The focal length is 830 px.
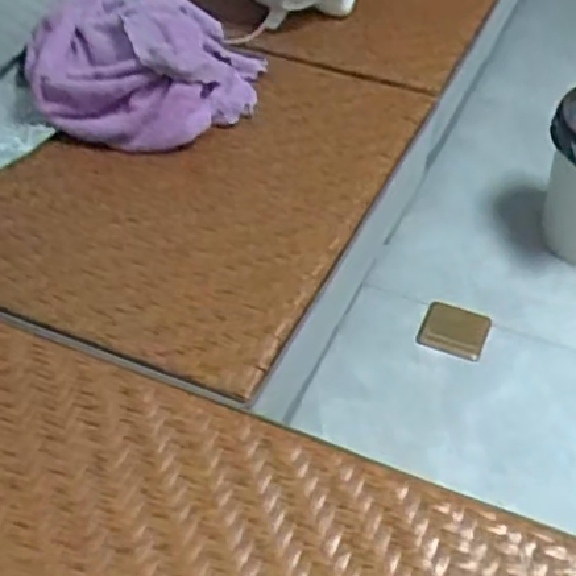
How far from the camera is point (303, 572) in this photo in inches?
28.43

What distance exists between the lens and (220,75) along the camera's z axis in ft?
3.955

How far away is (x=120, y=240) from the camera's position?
3.398 feet

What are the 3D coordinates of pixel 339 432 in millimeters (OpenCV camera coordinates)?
(83, 233, 1326)

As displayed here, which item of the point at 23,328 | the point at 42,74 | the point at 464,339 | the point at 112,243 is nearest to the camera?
the point at 23,328

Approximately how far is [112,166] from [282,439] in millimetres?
499

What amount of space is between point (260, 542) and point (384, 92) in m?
0.794

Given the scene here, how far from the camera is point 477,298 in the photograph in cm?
156.9

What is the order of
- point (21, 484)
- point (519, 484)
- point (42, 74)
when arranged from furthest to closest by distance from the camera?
point (519, 484) > point (42, 74) > point (21, 484)

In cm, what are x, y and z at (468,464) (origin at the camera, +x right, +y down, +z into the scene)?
(29.0, 28.4, 132.3)

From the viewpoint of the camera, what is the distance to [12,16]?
120.4 cm

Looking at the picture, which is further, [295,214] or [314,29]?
[314,29]

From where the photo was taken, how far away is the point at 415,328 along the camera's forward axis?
1.555 m

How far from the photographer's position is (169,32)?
113.8 centimetres

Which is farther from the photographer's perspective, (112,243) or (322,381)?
(322,381)

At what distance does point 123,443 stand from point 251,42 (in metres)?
0.778

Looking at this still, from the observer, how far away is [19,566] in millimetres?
711

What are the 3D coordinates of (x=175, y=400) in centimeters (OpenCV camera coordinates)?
(-11.4, 11.4, 84.2)

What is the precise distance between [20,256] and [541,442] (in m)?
0.870

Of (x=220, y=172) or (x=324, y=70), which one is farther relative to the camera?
(x=324, y=70)

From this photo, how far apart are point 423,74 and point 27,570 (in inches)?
38.84

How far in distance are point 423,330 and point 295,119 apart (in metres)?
0.495

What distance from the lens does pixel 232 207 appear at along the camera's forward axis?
107.8 cm
